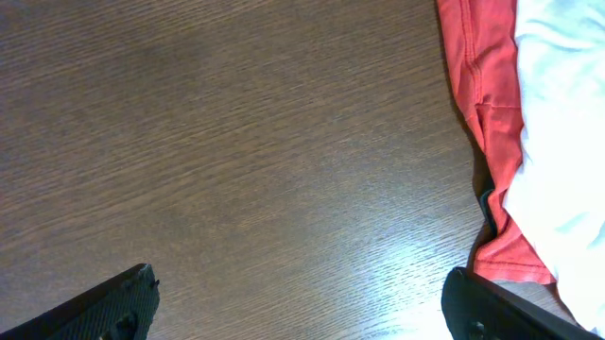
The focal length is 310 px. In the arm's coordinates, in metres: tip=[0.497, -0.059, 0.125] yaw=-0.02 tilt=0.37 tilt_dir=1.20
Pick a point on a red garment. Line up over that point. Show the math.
Red garment: at (477, 20)
Spot straight below the gripper: (276, 202)
Offset right in the picture ≈ 0.147 m
Offset up in the picture ≈ 0.135 m
Picture right, in the arm's axes = (cos(yaw), sin(yaw)) = (cos(-0.02), sin(-0.02)) = (1.000, -0.020)
Picture up, in the arm's axes = (-sin(yaw), cos(yaw)) = (0.020, 1.000)
Move = offset right × picture right + offset up × picture up = 0.147 × (1.000, -0.020) + 0.135 × (0.020, 1.000) = (0.150, 0.132) m
Goal = tip + move = (0.497, -0.059) + (0.150, 0.132) = (0.647, 0.073) m
Length of the move = √(0.150² + 0.132²) = 0.200 m
Lined up before the move (within 0.02 m)? 0.200 ≥ 0.02, so no
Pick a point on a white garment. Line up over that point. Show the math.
White garment: at (553, 201)
Spot straight below the gripper: (276, 202)
Offset right in the picture ≈ 0.211 m
Offset up in the picture ≈ 0.000 m
Picture right, in the arm's axes = (cos(yaw), sin(yaw)) = (cos(-0.02), sin(-0.02)) = (1.000, -0.020)
Picture up, in the arm's axes = (-sin(yaw), cos(yaw)) = (0.020, 1.000)
Move = offset right × picture right + offset up × picture up = 0.211 × (1.000, -0.020) + 0.000 × (0.020, 1.000) = (0.211, -0.004) m
Goal = tip + move = (0.497, -0.059) + (0.211, -0.004) = (0.708, -0.063) m
Length of the move = √(0.211² + (-0.004)²) = 0.211 m
Lined up before the move (within 0.02 m)? 0.211 ≥ 0.02, so no
